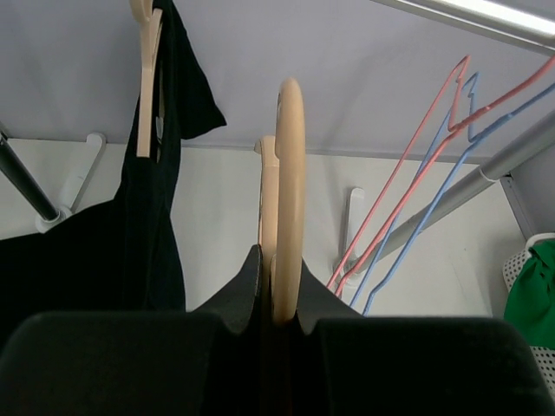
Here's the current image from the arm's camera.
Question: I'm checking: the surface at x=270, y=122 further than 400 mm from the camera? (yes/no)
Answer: yes

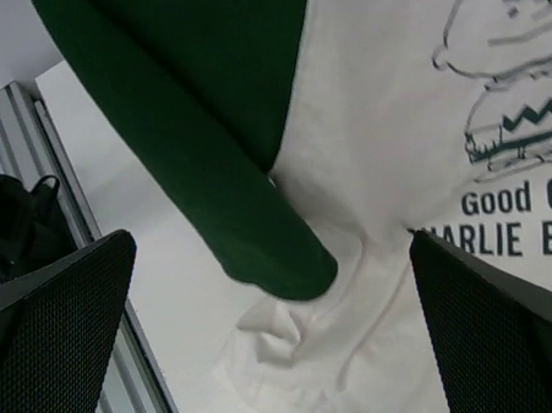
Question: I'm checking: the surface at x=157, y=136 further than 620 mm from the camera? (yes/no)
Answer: no

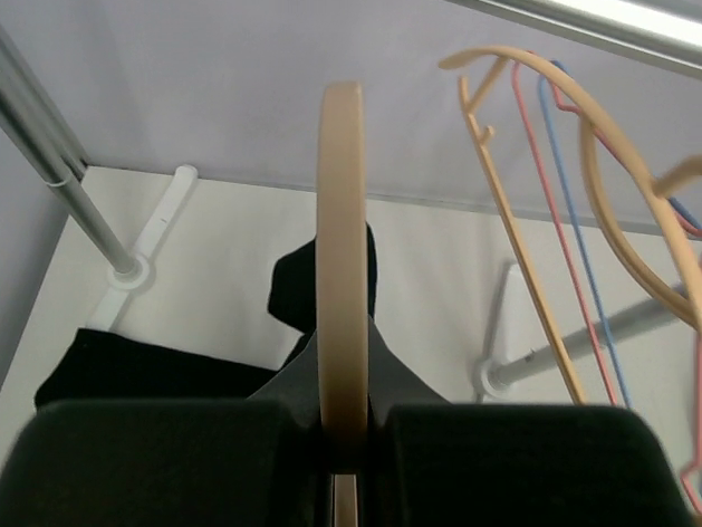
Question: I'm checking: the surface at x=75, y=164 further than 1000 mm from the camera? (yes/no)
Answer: no

